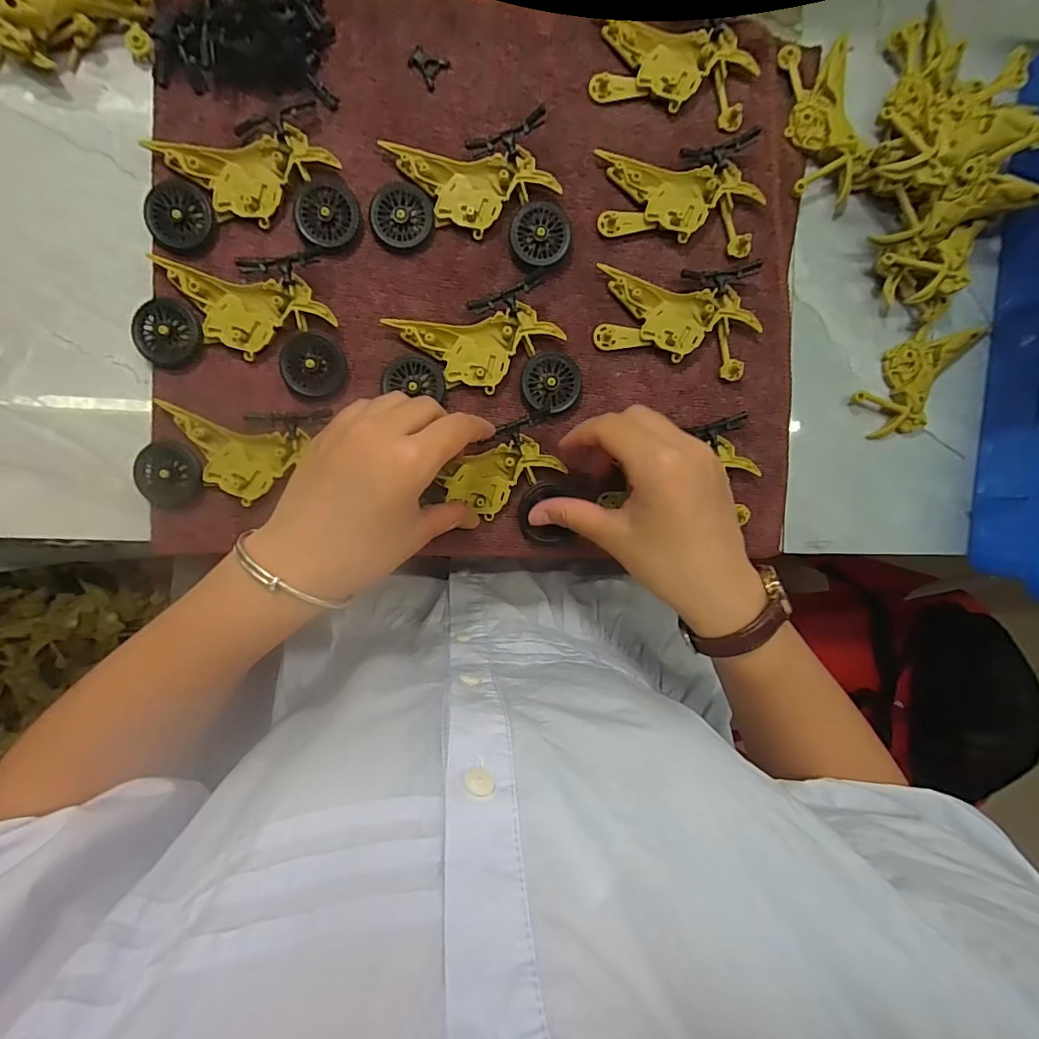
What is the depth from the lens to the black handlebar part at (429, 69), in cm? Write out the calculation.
Edges: (415, 46), (448, 70)
Physical size across the line of sight: about 2.4 cm
Size in the image = sqrt((448 - 415)^2 + (70 - 46)^2) = 41 px
Focal length: about 500 px
Distance = focal length * physical size / size in the image = 500 * 2.4 / 41 = 29.3 cm
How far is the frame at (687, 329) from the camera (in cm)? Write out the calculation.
Edges: (608, 290), (762, 329)
Physical size across the line of sight: about 10.0 cm
Size in the image = sqrt((762 - 608)^2 + (329 - 290)^2) = 159 px
Distance = focal length * physical size / size in the image = 500 * 10.0 / 159 = 31.4 cm
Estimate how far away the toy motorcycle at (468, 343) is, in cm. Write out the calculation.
Edges: (380, 323), (542, 275)
Physical size across the line of sight: about 10.3 cm
Size in the image = sqrt((542 - 380)^2 + (323 - 275)^2) = 169 px
Distance = focal length * physical size / size in the image = 500 * 10.3 / 169 = 30.5 cm
